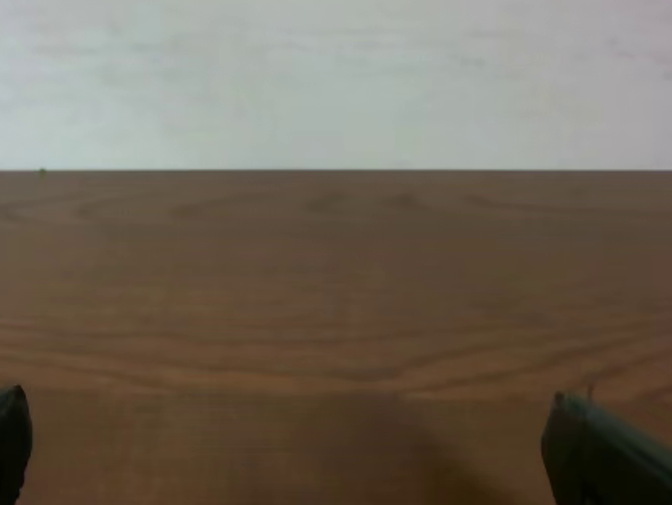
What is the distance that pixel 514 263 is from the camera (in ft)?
1.501

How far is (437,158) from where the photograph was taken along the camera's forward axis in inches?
23.92

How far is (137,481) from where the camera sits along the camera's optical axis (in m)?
0.267

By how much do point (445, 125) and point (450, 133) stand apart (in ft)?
0.038

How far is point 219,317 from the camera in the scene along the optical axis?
15.04 inches

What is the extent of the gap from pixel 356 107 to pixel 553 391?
0.355m

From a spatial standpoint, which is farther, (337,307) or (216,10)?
(216,10)

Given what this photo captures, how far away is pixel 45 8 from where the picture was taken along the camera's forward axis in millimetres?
500

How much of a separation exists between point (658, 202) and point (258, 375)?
18.20 inches

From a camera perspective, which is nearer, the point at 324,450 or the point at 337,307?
the point at 324,450

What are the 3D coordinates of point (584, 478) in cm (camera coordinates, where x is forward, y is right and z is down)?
(8.8, 3.9, 3.6)

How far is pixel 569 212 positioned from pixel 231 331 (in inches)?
14.36

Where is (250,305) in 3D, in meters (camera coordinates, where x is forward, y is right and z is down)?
(0.395, -0.066, 0.040)

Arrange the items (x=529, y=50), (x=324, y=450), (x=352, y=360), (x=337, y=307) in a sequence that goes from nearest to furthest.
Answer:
1. (x=324, y=450)
2. (x=352, y=360)
3. (x=337, y=307)
4. (x=529, y=50)

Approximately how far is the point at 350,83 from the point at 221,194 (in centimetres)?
18.1

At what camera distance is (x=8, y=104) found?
1.804 ft

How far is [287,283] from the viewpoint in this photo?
1.383 ft

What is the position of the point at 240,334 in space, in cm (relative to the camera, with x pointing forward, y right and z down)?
(36.8, -6.8, 5.8)

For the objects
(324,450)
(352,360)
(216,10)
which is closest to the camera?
(324,450)

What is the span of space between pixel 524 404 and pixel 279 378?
149mm

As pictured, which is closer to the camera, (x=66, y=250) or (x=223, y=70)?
(x=66, y=250)

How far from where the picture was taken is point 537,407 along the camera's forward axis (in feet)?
1.066

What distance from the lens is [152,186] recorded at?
56.7cm
